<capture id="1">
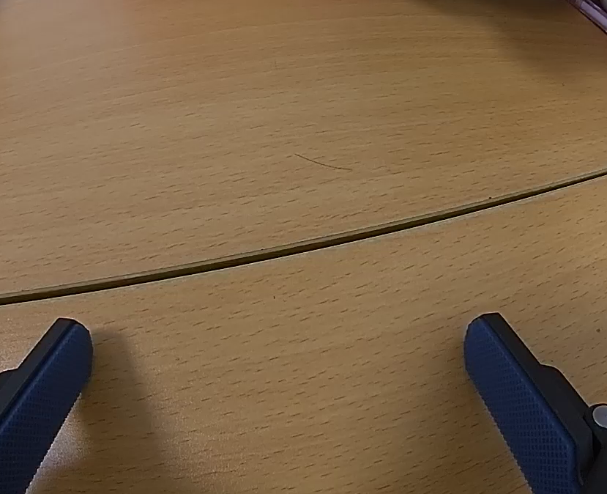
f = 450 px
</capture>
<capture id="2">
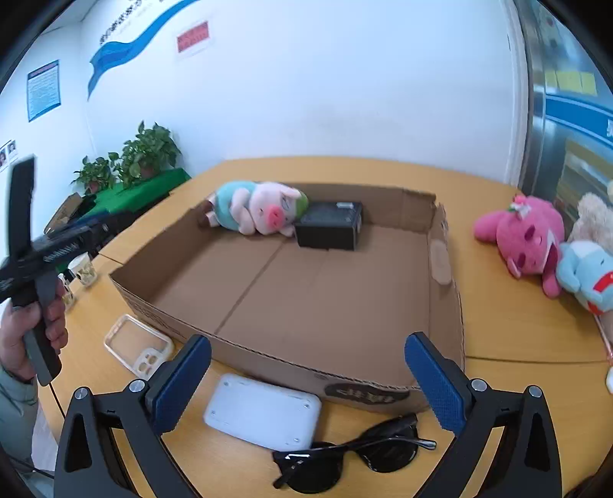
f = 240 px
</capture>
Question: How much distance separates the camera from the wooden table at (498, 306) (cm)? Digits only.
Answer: 25.8

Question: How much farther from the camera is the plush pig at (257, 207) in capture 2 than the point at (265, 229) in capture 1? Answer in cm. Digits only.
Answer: 25.0

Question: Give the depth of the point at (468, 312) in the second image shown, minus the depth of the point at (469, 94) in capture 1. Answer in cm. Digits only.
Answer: 8.6

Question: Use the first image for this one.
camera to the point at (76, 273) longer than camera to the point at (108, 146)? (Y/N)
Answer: N

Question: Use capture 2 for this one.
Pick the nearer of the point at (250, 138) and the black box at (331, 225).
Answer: black box at (331, 225)

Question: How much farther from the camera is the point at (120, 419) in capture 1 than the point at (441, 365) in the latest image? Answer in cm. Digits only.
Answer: 3.7

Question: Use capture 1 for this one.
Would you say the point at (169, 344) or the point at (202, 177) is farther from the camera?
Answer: point at (202, 177)

